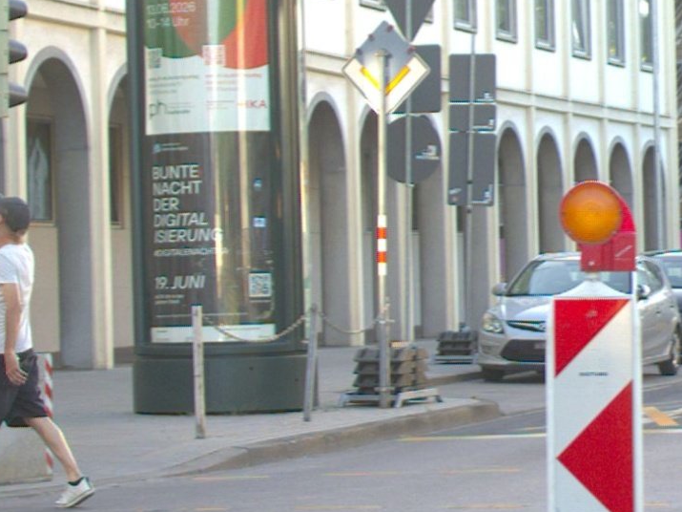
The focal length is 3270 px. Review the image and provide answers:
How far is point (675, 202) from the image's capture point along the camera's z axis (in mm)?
69258

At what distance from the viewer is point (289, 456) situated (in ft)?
72.7

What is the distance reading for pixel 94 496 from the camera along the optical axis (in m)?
17.8

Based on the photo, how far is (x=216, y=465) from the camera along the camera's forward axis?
2131cm

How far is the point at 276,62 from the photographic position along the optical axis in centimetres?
2676

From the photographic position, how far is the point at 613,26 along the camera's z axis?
63.6 meters

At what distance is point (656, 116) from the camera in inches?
2596

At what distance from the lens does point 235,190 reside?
26710mm

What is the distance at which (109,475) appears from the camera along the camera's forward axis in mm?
20564

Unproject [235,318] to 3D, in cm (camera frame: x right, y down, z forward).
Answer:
(-86, 51, 2669)

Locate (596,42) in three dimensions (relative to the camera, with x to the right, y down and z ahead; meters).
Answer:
(4.84, -4.02, 61.81)
